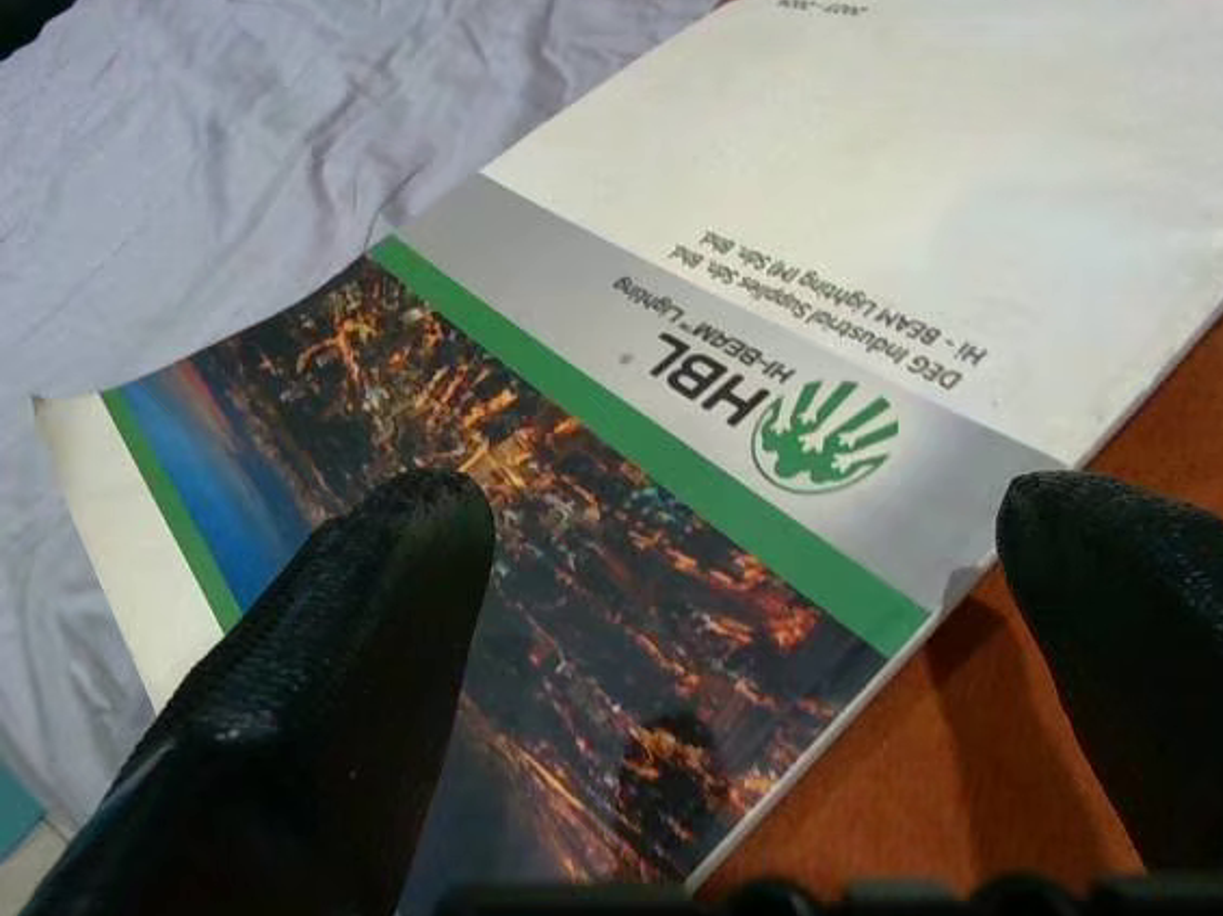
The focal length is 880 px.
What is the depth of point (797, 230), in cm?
19.6
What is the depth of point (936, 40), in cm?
22.8
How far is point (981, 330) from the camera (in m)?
0.160
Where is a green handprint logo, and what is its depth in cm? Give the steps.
Pixel: (806, 455)
Edge pixels: (752, 437), (892, 437)
Apparent size = 892 − 752 = 140 px
Physical size ≈ 2.6 cm
Depth = focal length × physical size ÷ apparent size = 880 × 2.6 ÷ 140 = 16.3 cm
